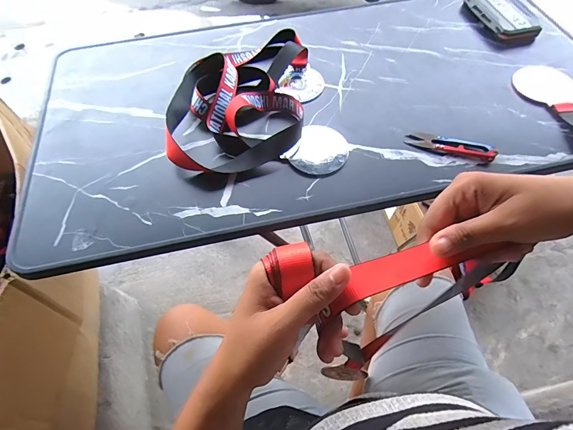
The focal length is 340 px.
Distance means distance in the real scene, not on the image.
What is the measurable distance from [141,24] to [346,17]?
6.214 ft

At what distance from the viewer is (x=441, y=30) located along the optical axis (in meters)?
0.564

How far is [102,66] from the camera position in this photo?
0.523 metres

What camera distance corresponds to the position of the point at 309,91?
481 mm

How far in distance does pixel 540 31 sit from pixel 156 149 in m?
0.616

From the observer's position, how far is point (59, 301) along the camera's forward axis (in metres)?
0.504

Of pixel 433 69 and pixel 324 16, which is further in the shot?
pixel 324 16

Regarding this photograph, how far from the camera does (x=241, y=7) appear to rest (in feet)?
7.139

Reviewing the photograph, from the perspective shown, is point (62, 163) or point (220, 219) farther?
point (62, 163)

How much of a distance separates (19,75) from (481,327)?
91.23 inches

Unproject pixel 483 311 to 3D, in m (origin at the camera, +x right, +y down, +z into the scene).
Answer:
(0.594, 0.290, 1.037)

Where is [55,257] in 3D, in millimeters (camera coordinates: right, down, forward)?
(-236, 43, 352)

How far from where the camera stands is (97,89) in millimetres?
494

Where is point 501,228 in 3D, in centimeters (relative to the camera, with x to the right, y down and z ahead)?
(14.7, 0.9, 23.5)

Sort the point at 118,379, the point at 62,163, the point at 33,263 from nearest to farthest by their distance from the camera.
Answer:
the point at 33,263 → the point at 62,163 → the point at 118,379

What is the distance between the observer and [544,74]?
0.489 meters

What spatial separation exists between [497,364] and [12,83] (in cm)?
235.2

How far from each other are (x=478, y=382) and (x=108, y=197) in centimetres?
54.1

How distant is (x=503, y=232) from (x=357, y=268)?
0.102 m

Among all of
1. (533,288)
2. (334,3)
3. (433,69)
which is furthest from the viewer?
(334,3)

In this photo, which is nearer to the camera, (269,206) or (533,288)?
(269,206)

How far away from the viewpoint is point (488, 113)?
1.484 ft

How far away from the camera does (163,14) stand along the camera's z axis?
206.8cm
